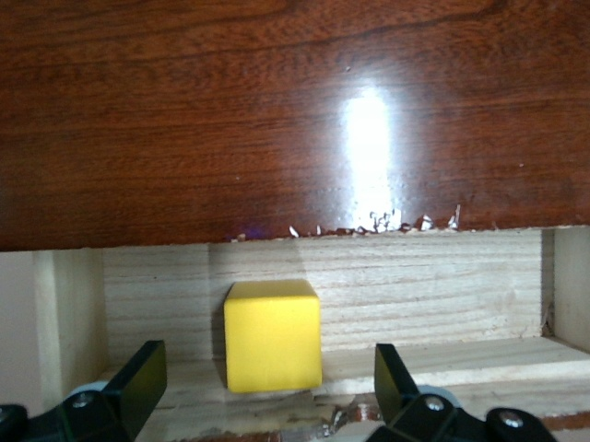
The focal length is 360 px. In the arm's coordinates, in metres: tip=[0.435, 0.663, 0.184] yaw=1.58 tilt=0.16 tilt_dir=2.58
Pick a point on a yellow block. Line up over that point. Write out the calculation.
Yellow block: pixel (273, 336)
Spot straight below the gripper: (272, 338)
Gap right in the picture ~ 0.000 m
Gap up in the picture ~ 0.001 m
Picture right, in the arm's axes = (cos(yaw), sin(yaw)) = (cos(1.58), sin(1.58)) = (-0.009, 1.000)
Picture up, in the arm's axes = (-sin(yaw), cos(yaw)) = (-1.000, -0.009)
Move = gap right * picture right + gap up * picture up = 0.000 * (-0.009, 1.000) + 0.001 * (-1.000, -0.009) = (-0.001, 0.000) m
Goal = tip + move = (0.435, 0.663) + (-0.001, 0.000) = (0.434, 0.663) m
Length of the move = sqrt((-0.001)**2 + 0.000**2) = 0.001 m
Lined up to begin with (within 0.02 m)? 0.001 < 0.02, so yes
